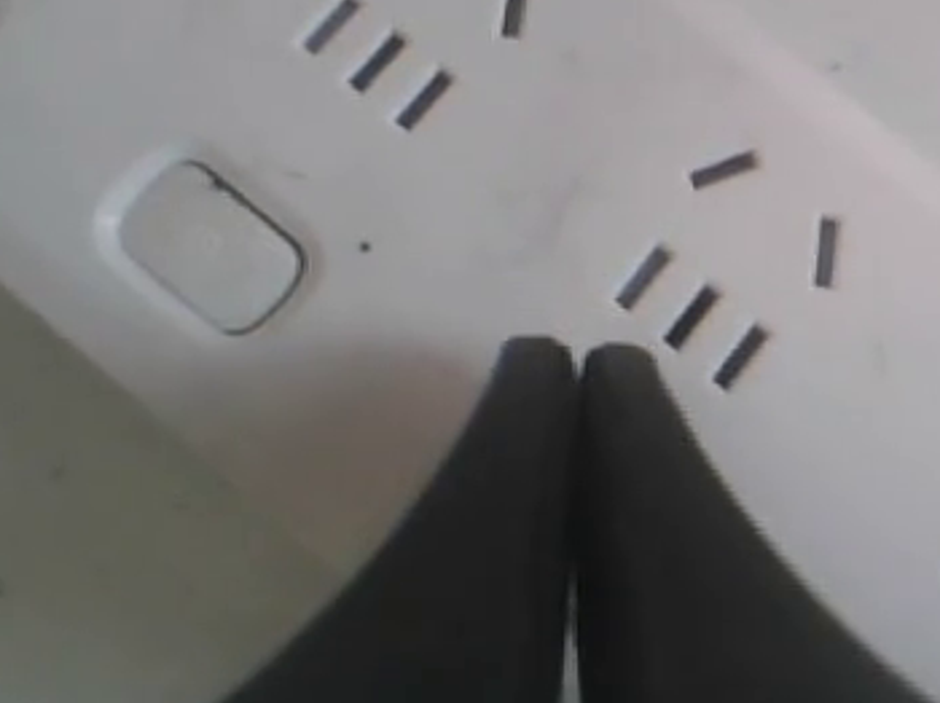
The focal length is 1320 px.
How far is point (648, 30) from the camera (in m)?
0.13
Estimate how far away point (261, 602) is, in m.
0.14
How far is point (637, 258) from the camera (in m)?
0.13
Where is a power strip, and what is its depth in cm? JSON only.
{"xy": [304, 119], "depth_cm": 12.7}
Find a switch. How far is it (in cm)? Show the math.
Position in the image: (197, 237)
Endpoints: (146, 192), (277, 307)
Apparent size = sqrt((277 - 146)^2 + (307 - 192)^2) = 174 px
Real size: about 1.7 cm
Distance = focal length * real size / apparent size = 1320 * 1.7 / 174 = 12.9 cm
